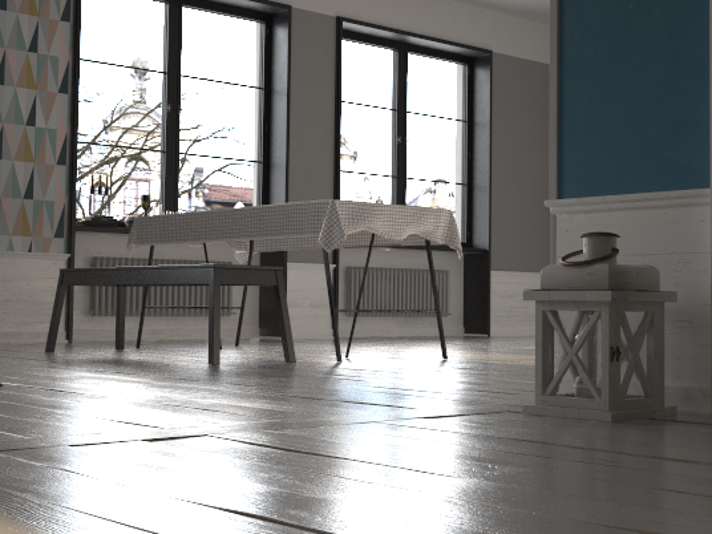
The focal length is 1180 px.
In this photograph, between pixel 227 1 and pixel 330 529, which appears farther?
pixel 227 1

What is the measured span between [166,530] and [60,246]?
267 inches

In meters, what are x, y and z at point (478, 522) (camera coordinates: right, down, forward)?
(0.16, 0.34, 1.54)

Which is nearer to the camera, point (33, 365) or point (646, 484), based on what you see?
point (646, 484)

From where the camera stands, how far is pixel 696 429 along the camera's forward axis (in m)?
2.71

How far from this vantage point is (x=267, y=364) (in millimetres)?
5416

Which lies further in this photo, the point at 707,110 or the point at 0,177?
the point at 0,177

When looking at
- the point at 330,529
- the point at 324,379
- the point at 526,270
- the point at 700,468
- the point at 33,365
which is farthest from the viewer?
the point at 526,270

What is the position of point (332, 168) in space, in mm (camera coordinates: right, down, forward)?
(-186, -803, 9526)

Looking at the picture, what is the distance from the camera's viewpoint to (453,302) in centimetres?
1079

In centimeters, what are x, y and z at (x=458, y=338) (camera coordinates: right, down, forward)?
(88, 61, 1006)

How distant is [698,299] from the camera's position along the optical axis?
10.1ft

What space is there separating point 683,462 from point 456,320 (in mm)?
8669

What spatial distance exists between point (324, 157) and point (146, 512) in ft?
26.1

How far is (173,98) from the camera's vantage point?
8.88 metres

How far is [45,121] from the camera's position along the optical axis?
26.1ft

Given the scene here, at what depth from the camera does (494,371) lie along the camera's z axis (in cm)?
505

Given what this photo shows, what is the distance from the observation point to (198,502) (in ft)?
5.53

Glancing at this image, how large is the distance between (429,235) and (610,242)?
3.11 meters

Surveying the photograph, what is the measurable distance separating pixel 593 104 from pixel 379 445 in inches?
56.3

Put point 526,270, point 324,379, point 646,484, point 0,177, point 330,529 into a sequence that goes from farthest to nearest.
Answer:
1. point 526,270
2. point 0,177
3. point 324,379
4. point 646,484
5. point 330,529

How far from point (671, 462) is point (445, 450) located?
43 centimetres

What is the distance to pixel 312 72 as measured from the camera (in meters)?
9.41
